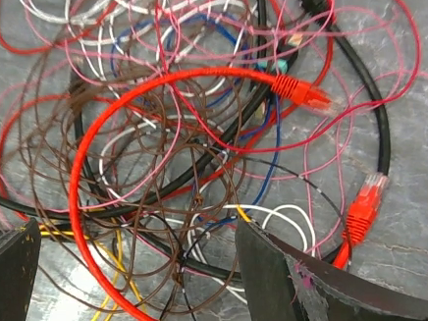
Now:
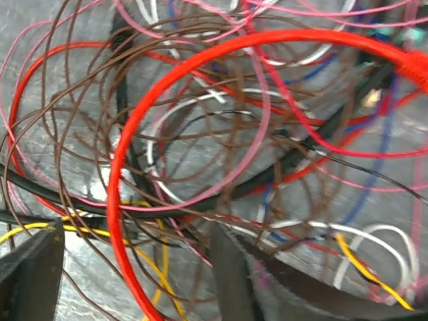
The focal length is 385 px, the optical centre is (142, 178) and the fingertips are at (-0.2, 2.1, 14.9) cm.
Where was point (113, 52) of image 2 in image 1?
[70, 99]
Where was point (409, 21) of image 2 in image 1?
[275, 55]
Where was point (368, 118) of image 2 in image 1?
[261, 126]
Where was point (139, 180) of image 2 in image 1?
[94, 187]
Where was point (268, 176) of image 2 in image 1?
[189, 174]
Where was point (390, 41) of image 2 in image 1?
[265, 71]
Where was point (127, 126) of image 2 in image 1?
[80, 147]
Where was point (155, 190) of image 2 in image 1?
[107, 194]
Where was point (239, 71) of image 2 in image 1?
[162, 102]
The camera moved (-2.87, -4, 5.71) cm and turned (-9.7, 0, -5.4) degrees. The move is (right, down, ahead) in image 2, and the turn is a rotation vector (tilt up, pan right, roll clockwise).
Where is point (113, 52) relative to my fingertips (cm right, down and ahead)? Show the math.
In image 1: (70, 99)
Lens distortion: small
Corrected for the turn = (70, 99) rotated by (9.7, 0, 5.4) degrees = (78, 21)
Disparity in x = 78 - 113 = -35 px
Pixels from centre = 78 - 142 = -64 px
Depth = (focal length * move right - pixels from centre * move ahead) / disparity = (385 * (-2.87) - (-64) * 5.71) / (-35) = (-1104.95 - (-365.44)) / (-35) = -739.51 / (-35) = 21.1 cm
Right of the camera = (x - centre x) * depth / focal length = (113 - 142) * 21.1 / 385 = -1.6 cm
Down from the camera = (y - centre y) * depth / focal length = (52 - 178) * 21.1 / 385 = -6.9 cm
Offset = (right, down, depth) - fingertips = (-1.6, -6.9, 21.1) - (-0.2, 2.1, 14.9) = (-1.4, -9.0, 6.2) cm
Would closing now pinch that exact spot? no
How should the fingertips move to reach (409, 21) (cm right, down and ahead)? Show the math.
In image 1: (275, 55)
Lens distortion: small
Corrected for the turn = (275, 55) rotated by (9.7, 0, 5.4) degrees = (299, -7)
Disparity in x = 299 - 409 = -110 px
Pixels from centre = 299 - 142 = 157 px
Depth = (focal length * move right - pixels from centre * move ahead) / disparity = (385 * (-2.87) - 157 * 5.71) / (-110) = (-1104.95 - 896.47) / (-110) = -2001.42 / (-110) = 18.2 cm
Right of the camera ≈ 12.8 cm
Down from the camera ≈ -7.6 cm
Offset = (right, down, depth) - fingertips = (12.8, -7.6, 18.2) - (-0.2, 2.1, 14.9) = (13.0, -9.7, 3.3) cm
Would closing now pinch that exact spot? no
